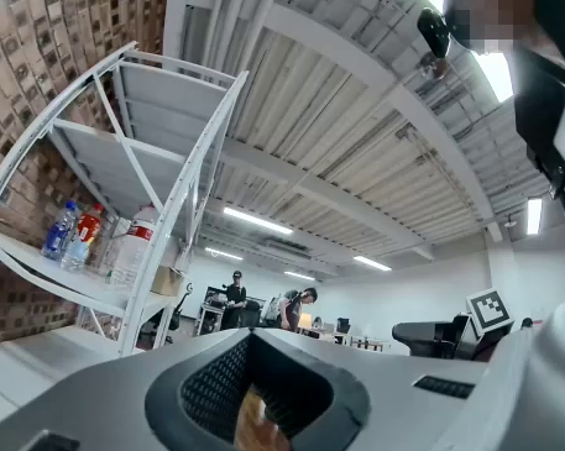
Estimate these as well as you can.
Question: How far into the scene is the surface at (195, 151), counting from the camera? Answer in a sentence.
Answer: The depth is 0.46 meters.

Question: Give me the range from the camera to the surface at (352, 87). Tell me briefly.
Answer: 1.50 meters.

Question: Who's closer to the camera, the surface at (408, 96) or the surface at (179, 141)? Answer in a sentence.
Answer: Pretty sure it's the surface at (179, 141).

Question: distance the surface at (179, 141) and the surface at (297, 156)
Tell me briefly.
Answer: approx 1.71 meters

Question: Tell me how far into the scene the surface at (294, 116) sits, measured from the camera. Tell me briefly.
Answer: About 1.89 meters.

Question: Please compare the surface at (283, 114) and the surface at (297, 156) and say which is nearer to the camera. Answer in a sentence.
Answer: The surface at (283, 114) is nearer.

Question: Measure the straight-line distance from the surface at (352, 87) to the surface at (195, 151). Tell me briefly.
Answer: Estimated: 1.76 meters.

